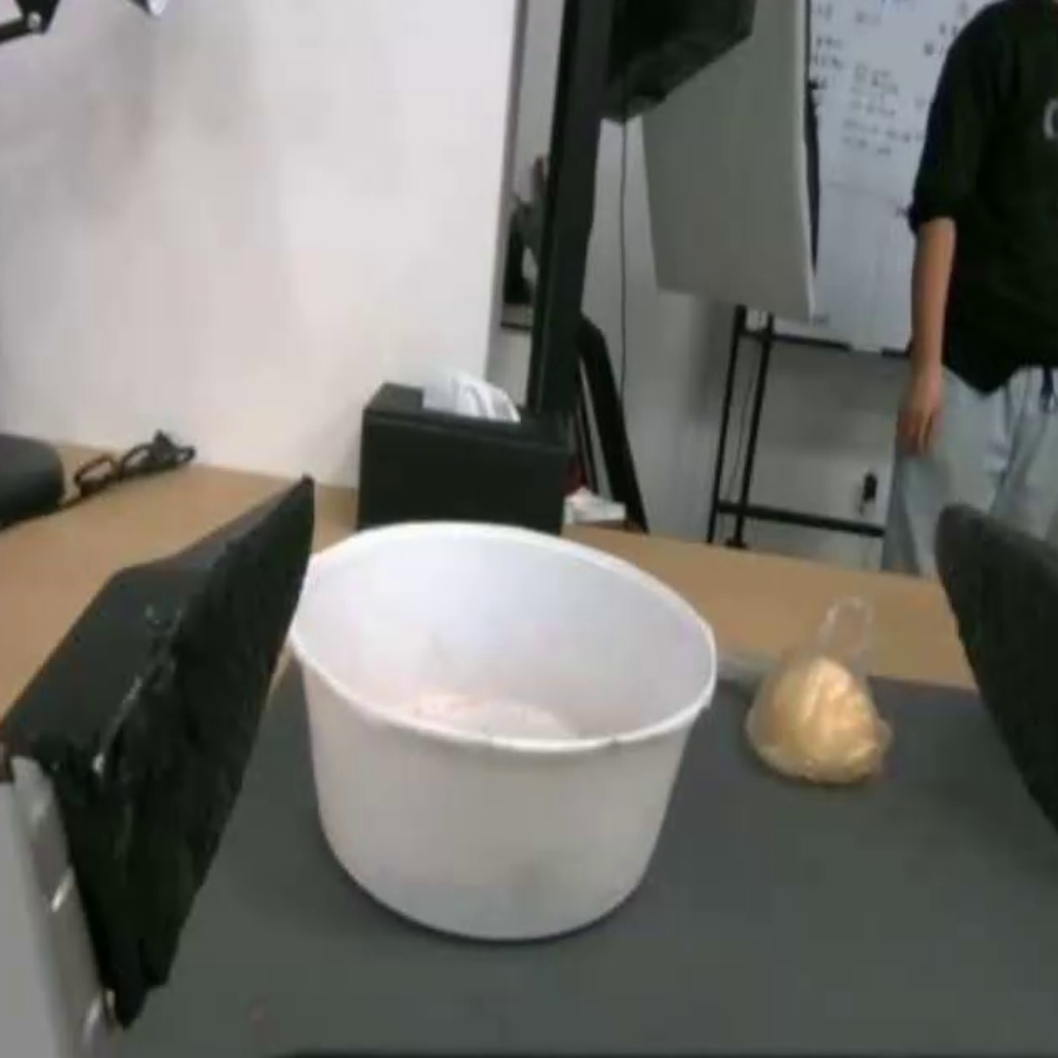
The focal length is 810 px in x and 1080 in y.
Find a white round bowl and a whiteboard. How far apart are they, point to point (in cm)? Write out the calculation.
White round bowl: pixel (508, 682), depth ≈ 53.6 cm
Whiteboard: pixel (884, 24), depth ≈ 272.0 cm
Gap across the image ≈ 176.4 cm
Depth gap = 272.0 - 53.6 = 218.4 cm
Total distance = √(gap across the image² + depth gap²) = √(176.4² + 218.4²) = 280.7 cm
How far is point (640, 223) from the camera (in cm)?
297.4
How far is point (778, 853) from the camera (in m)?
0.461
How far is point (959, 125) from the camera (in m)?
1.724
